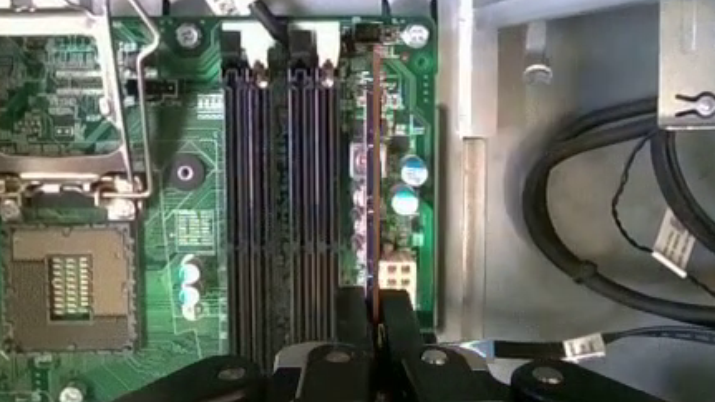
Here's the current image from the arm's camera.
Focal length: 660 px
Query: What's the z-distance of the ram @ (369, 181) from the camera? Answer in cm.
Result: From the lens, the ram @ (369, 181) is about 20.5 cm away.
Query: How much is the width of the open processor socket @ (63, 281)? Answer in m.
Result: The span of the open processor socket @ (63, 281) from edge to edge is 0.040 m.
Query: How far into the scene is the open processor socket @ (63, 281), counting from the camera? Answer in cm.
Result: From the viewpoint of this photo, the open processor socket @ (63, 281) is 21.1 cm away.
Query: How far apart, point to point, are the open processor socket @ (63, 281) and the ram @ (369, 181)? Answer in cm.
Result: As the crow flies, the open processor socket @ (63, 281) to the ram @ (369, 181) is 10.4 cm.
